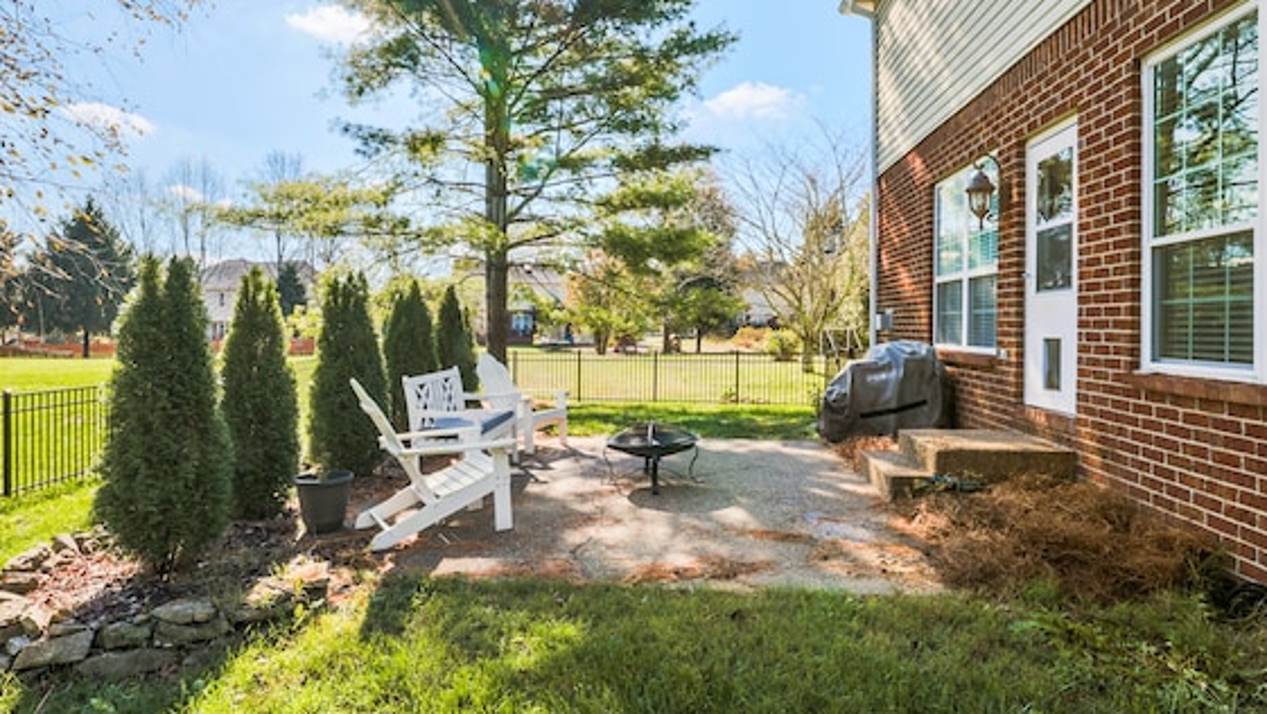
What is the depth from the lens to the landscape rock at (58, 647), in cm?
279.9
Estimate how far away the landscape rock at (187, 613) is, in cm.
299.8
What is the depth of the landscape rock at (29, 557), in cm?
384.6
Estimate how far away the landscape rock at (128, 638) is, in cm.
289.5
